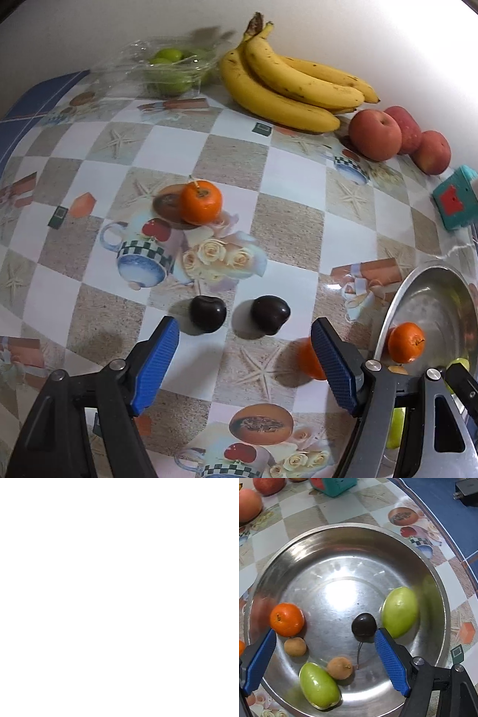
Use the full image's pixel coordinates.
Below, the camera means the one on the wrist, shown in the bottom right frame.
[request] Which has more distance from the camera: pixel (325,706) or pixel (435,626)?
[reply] pixel (435,626)
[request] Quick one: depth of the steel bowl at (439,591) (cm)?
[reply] 15.6
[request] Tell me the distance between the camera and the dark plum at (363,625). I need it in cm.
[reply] 16.1
